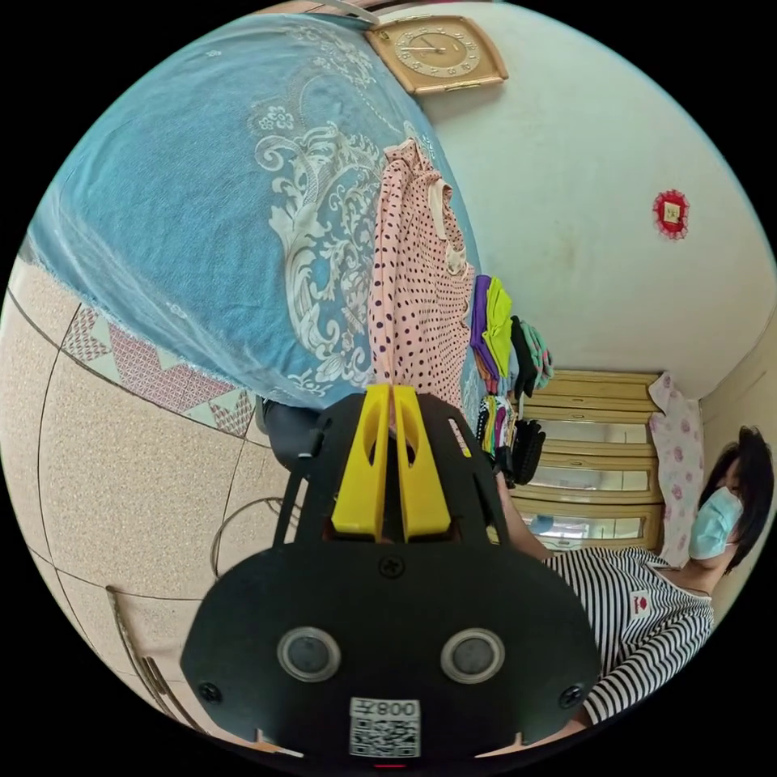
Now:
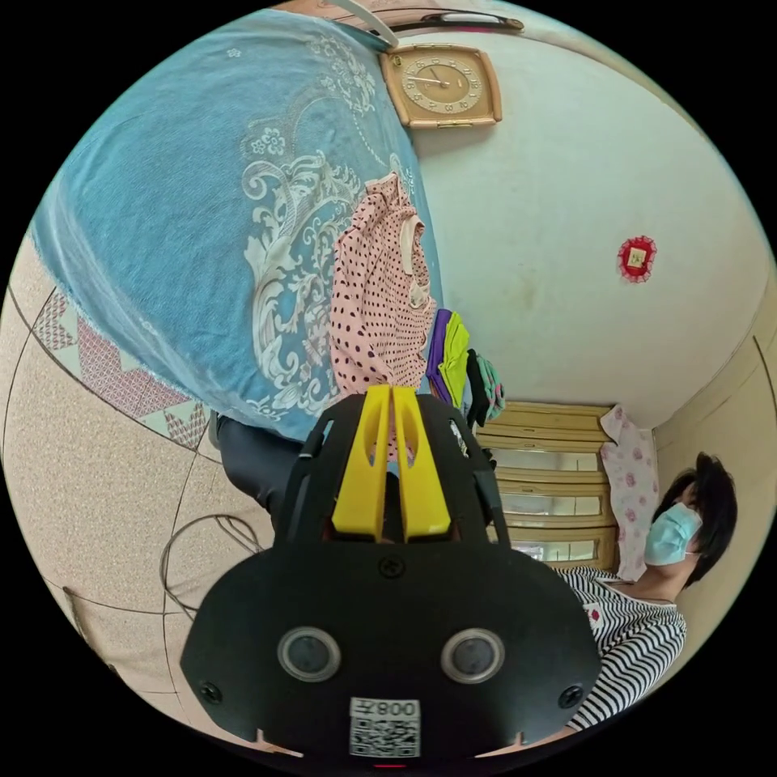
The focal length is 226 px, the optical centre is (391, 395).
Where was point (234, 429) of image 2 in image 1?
[280, 412]
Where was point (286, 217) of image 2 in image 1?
[308, 185]
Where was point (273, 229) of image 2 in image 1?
[297, 198]
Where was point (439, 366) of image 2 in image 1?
[483, 334]
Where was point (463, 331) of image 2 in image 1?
[504, 297]
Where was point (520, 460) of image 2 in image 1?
[569, 431]
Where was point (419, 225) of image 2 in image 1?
[446, 188]
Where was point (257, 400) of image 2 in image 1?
[299, 374]
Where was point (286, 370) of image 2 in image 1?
[327, 339]
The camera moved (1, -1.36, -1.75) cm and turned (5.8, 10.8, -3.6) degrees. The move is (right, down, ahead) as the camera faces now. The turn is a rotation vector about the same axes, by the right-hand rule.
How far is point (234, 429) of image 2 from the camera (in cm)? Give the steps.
Match in image 1: (280, 412)
Lens distortion: too large to triangulate
Depth by eye ≈ 48.4 cm
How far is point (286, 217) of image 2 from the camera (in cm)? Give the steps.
Match in image 1: (308, 185)
Lens distortion: too large to triangulate
Depth by eye ≈ 19.1 cm
